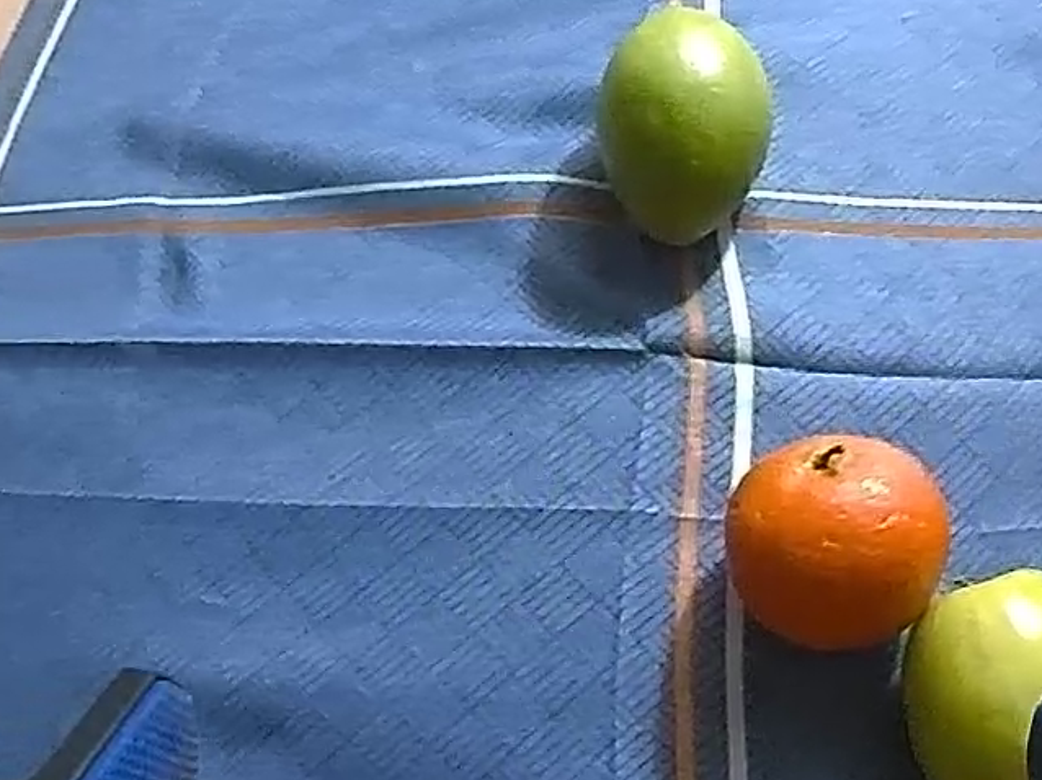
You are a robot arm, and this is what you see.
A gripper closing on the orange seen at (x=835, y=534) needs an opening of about 3.8 cm.
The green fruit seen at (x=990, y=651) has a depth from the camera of 15.0 cm.
